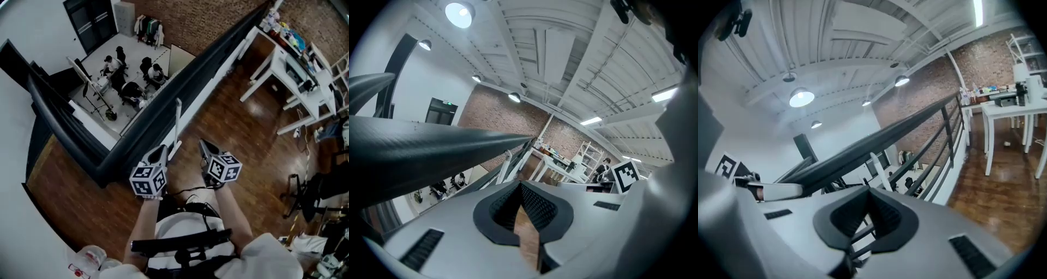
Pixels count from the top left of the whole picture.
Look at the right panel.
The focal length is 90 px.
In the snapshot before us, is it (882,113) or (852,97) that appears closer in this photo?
(852,97)

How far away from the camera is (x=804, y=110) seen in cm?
362.0

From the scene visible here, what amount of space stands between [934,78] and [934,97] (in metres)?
0.780

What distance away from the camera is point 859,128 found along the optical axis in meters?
6.038

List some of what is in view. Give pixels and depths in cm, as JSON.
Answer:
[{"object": "white stick", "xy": [879, 170], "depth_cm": 28.4}]

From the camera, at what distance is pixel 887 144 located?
1.124 feet

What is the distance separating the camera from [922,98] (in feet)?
11.691

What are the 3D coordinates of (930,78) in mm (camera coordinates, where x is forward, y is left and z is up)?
(2841, -2458, 2553)

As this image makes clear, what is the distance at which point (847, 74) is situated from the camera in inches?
106.57

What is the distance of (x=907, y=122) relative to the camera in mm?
401

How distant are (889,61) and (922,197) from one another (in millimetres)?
4113

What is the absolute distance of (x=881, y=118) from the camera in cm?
649.2

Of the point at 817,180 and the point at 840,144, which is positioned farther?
the point at 840,144

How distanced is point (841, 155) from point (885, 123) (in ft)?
20.652

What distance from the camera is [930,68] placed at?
8.559 ft

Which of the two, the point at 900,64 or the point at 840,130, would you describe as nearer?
the point at 900,64

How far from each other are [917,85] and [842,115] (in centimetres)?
468.3

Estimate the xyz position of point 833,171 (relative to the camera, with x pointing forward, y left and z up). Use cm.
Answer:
(23.8, 11.7, -9.5)
